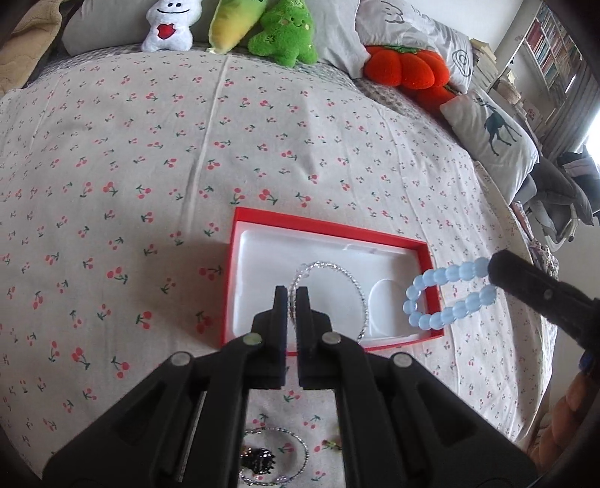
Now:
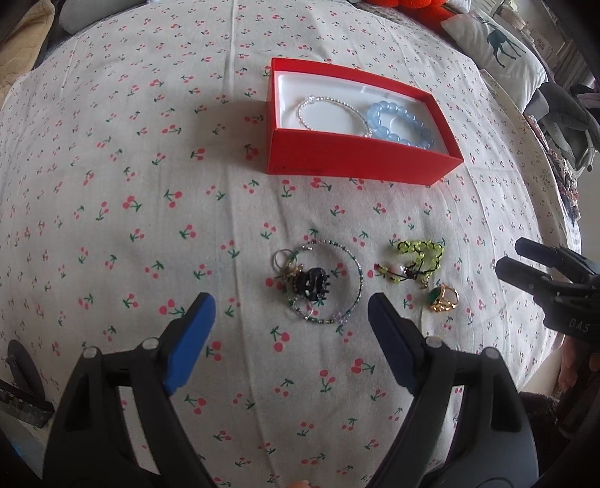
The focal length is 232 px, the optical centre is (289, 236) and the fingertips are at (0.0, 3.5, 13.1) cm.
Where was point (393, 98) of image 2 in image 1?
[381, 253]
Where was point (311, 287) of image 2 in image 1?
[257, 464]
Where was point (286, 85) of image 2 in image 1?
[249, 247]
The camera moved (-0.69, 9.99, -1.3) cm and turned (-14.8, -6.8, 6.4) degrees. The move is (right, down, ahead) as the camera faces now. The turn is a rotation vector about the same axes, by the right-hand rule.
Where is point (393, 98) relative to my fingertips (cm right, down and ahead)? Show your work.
Match in image 1: (381, 253)
Lens distortion: too large to triangulate
Estimated depth ≈ 18.9 cm
Right of the camera ≈ 10.7 cm
Down from the camera ≈ -14.2 cm
Offset = (right, down, depth) - fingertips = (10.7, -14.2, 18.9) - (0.0, 3.5, 13.1) = (10.7, -17.7, 5.8) cm
Between the fingers? no
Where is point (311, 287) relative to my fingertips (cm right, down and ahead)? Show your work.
Match in image 1: (257, 464)
Lens distortion: too large to triangulate
Estimated depth ≈ 15.2 cm
Right of the camera = (x - centre x) · depth / focal length = (311 - 289) · 15.2 / 232 = 1.4 cm
Down from the camera = (y - centre y) · depth / focal length = (287 - 236) · 15.2 / 232 = 3.3 cm
Offset = (right, down, depth) - fingertips = (1.4, 3.3, 15.2) - (0.0, 3.5, 13.1) = (1.4, -0.2, 2.1) cm
Between the fingers? no
